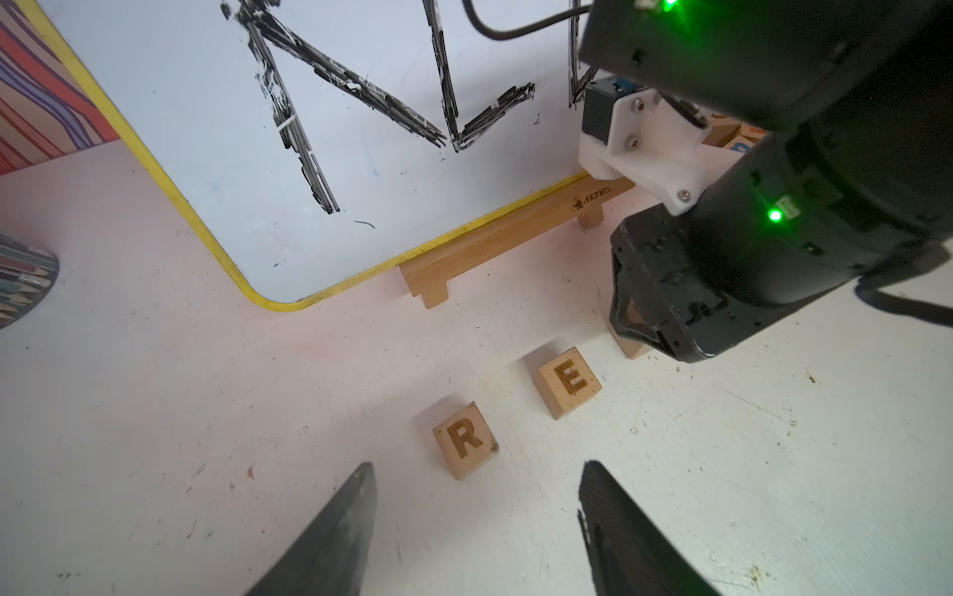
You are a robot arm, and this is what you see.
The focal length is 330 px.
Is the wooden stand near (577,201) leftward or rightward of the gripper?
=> Right
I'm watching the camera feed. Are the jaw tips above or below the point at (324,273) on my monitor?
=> Below
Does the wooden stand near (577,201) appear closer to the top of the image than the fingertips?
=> Yes
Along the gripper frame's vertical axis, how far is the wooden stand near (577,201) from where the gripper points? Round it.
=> Up by 0.03 m
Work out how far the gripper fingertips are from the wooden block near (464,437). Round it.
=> Approx. 0.10 m
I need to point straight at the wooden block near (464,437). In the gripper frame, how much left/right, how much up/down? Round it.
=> Left by 0.01 m, down by 0.07 m
